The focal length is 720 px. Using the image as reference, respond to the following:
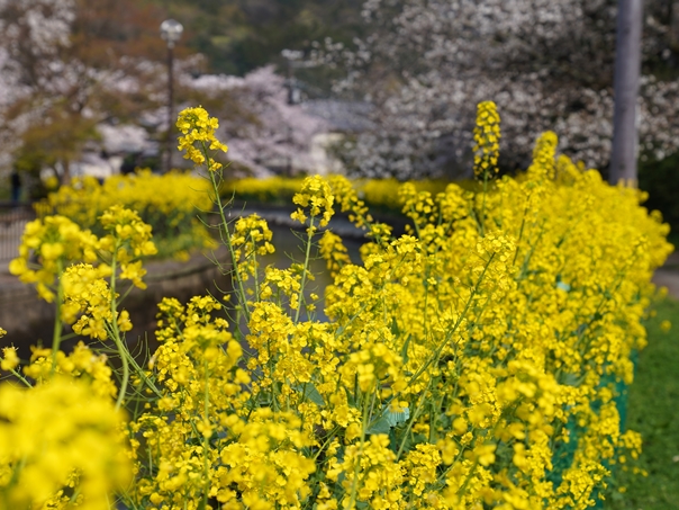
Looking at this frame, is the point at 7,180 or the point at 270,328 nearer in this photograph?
the point at 270,328

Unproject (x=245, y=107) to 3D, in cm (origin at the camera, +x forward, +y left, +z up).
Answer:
(2992, 392, 614)

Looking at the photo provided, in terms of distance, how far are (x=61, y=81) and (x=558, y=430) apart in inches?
899

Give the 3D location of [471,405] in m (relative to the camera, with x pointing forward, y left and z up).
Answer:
(2.65, -0.48, -0.55)

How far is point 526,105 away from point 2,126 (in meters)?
14.8

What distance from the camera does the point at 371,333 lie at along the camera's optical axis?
2123 mm

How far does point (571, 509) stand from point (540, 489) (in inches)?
40.3

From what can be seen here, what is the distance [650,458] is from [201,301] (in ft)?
14.4

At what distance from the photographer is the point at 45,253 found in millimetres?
1168

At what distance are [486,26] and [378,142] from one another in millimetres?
5588

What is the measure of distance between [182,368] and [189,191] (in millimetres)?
10822

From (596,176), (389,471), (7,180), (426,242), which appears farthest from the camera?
(7,180)

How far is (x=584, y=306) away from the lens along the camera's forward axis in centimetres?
409

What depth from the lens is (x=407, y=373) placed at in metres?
2.60

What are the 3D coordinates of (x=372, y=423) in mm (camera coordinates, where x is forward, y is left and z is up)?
(2090, -96, -490)

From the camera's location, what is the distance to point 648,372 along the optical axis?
7727 millimetres

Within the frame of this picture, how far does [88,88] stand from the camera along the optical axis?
2279 cm

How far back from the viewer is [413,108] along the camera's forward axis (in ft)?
47.8

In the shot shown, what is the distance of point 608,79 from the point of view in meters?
12.5

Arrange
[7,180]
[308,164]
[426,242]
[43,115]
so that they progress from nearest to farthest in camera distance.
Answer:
[426,242] → [43,115] → [7,180] → [308,164]

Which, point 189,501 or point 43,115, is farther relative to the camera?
point 43,115

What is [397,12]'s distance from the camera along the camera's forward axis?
1604cm

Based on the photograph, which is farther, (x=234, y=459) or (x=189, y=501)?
(x=189, y=501)
